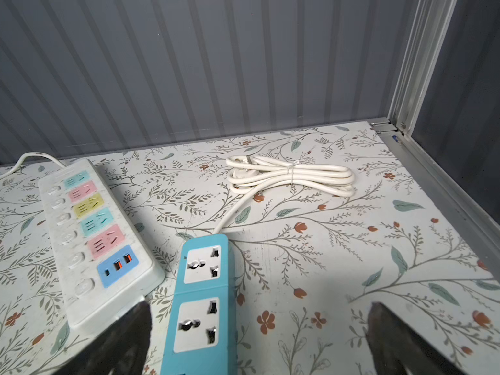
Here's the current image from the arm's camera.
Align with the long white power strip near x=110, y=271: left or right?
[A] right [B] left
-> [B] left
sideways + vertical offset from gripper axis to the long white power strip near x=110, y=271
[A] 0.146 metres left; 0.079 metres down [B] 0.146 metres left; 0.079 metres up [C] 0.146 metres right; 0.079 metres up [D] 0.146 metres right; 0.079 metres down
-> [A] 0.146 metres left; 0.079 metres down
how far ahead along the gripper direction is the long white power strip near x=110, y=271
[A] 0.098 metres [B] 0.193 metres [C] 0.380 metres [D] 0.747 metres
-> [A] 0.098 metres
